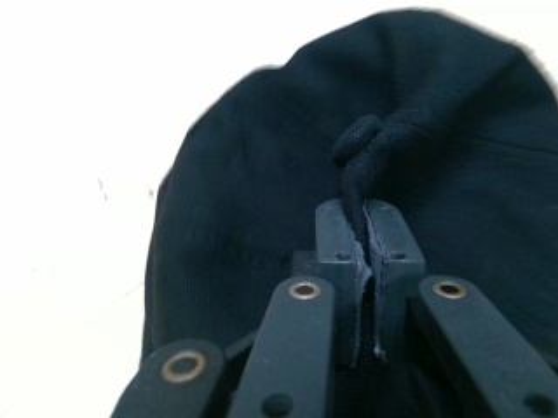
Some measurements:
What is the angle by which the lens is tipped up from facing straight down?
27°.
